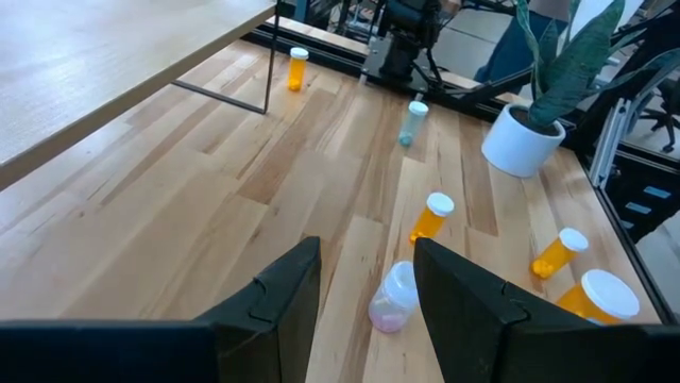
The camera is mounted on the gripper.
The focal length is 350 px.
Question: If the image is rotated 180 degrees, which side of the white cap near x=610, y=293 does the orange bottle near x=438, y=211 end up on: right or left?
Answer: right

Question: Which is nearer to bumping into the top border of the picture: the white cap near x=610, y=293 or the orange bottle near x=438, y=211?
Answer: the orange bottle

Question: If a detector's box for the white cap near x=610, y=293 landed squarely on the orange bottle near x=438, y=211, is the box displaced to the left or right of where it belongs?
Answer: left

